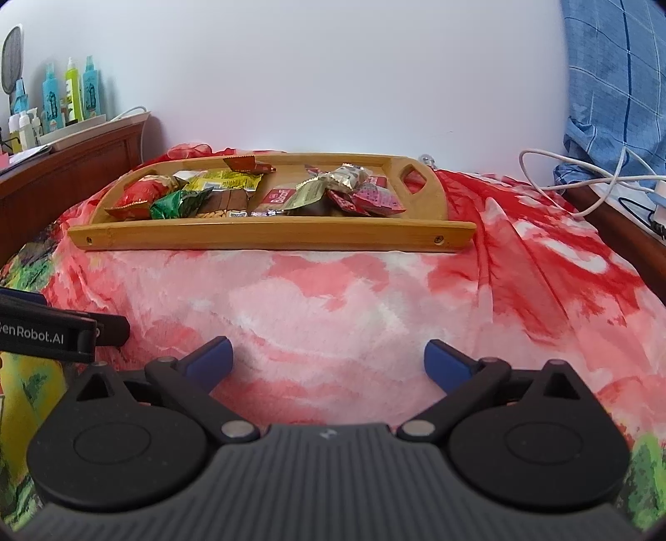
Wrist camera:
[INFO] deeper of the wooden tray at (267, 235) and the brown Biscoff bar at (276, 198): the brown Biscoff bar
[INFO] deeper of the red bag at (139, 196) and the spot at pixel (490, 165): the spot at pixel (490, 165)
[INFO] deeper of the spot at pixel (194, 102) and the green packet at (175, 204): the spot at pixel (194, 102)
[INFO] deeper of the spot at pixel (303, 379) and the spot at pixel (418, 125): the spot at pixel (418, 125)
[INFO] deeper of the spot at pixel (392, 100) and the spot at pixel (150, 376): the spot at pixel (392, 100)
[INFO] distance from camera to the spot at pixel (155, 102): 61 centimetres
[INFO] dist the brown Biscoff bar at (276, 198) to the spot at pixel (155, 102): 60 centimetres
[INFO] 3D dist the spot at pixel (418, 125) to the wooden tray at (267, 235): 47 centimetres
